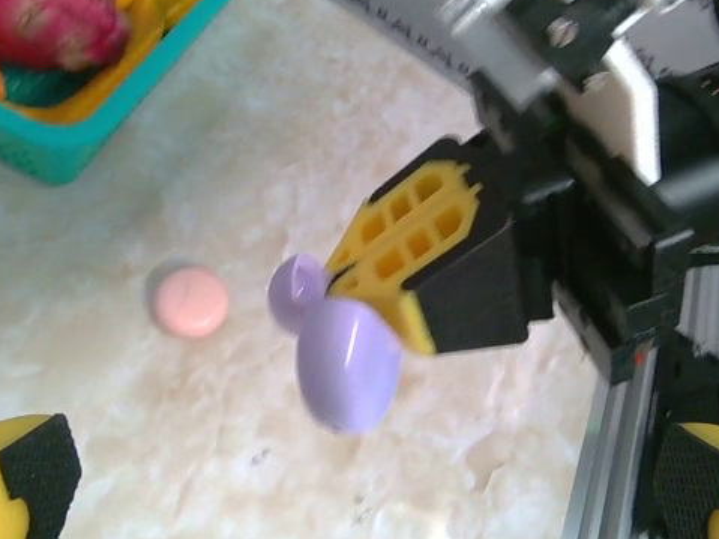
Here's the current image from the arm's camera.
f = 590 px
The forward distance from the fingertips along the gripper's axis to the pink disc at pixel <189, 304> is 10.1 inches.
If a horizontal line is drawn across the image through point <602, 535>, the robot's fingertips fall above it.
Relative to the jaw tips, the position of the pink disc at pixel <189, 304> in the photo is higher.
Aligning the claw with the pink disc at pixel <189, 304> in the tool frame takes 4.5 inches left and 5.4 inches down.
